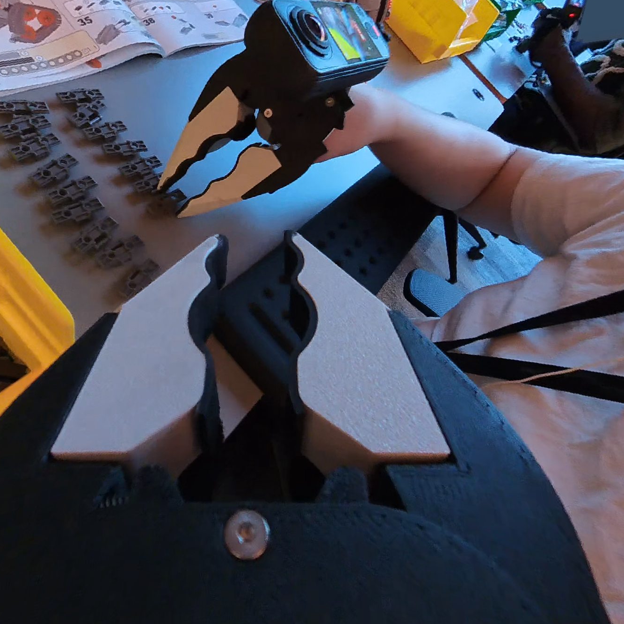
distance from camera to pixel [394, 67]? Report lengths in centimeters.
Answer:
I'd estimate 65.4 cm.
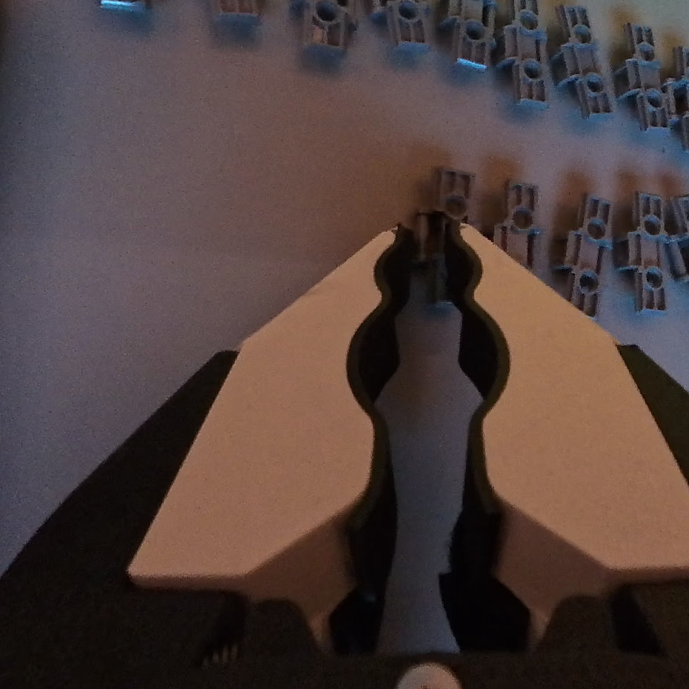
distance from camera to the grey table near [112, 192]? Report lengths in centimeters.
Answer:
I'd estimate 14.1 cm.
